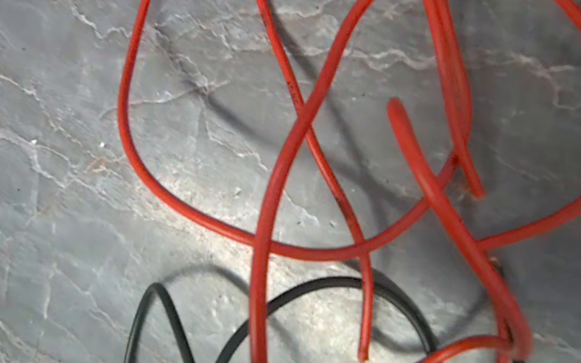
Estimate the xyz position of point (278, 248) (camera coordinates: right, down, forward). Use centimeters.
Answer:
(-0.4, 1.9, 15.4)

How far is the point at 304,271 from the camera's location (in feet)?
0.53

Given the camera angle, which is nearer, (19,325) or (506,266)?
(506,266)

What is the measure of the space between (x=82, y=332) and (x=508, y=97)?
173 millimetres

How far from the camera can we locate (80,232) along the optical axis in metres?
0.19

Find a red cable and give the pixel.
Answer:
[126,105]

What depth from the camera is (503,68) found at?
135 millimetres

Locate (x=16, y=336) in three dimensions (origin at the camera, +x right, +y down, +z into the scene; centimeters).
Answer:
(-11.6, 6.1, 20.8)

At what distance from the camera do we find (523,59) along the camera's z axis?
134mm

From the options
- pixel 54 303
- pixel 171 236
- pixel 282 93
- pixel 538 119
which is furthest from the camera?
pixel 54 303

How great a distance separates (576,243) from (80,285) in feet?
0.56

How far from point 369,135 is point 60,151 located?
12.2 cm

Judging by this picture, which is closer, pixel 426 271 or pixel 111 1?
pixel 426 271

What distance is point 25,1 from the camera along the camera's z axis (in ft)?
0.61

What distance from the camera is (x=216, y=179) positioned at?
0.17 metres

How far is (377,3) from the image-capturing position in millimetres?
144

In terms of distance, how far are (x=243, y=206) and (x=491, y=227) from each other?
7.7cm

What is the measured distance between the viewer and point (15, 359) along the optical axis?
0.21 metres
